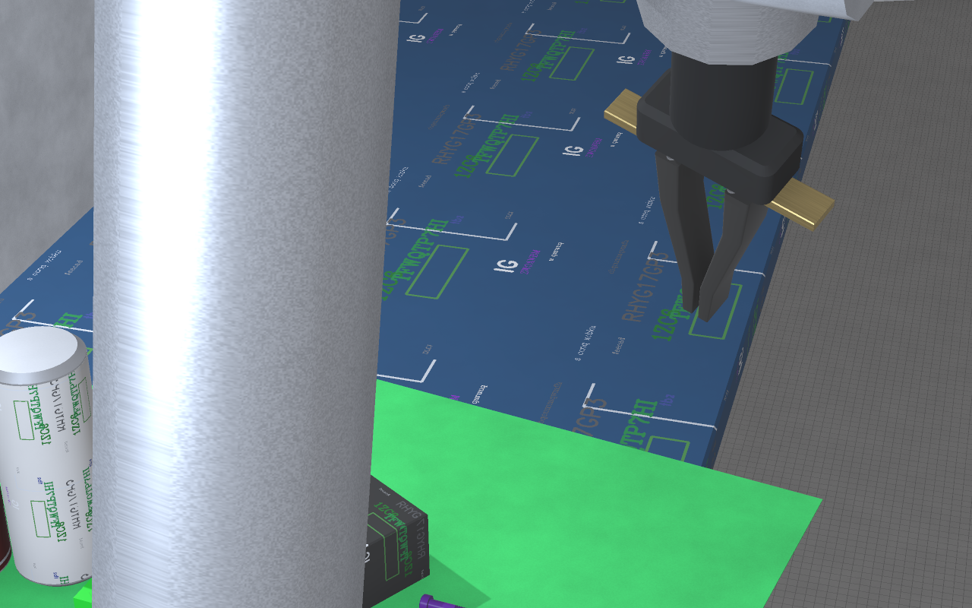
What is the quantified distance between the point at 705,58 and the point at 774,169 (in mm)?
90

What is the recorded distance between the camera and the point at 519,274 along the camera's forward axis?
1.22 meters

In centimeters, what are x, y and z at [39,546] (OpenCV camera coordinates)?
(-23.2, 12.6, 90.9)

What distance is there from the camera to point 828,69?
5.034 ft

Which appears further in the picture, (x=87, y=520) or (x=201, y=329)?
(x=87, y=520)

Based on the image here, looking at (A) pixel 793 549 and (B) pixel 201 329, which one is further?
(A) pixel 793 549

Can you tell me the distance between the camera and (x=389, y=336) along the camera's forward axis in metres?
1.15

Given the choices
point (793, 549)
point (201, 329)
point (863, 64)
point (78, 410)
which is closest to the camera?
point (201, 329)

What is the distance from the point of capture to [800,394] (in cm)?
276.4

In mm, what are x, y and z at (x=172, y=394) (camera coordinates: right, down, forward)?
(-80, 23, 449)

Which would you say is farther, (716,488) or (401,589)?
(716,488)

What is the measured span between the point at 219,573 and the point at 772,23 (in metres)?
0.35

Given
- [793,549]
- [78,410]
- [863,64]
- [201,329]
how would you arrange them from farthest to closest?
[863,64] → [793,549] → [78,410] → [201,329]

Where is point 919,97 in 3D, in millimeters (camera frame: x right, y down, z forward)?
(935, -444, 3767)

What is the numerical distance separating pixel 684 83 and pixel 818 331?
2.22 metres

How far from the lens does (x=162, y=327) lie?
445mm

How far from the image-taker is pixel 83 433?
889 millimetres

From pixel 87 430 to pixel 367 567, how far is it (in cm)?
15.9

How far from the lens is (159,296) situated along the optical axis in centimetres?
44.2

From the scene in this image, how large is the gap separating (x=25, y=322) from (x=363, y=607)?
386 millimetres

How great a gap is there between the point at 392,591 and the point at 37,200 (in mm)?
816

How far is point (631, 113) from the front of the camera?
2.758 feet

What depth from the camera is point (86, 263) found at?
1.24m
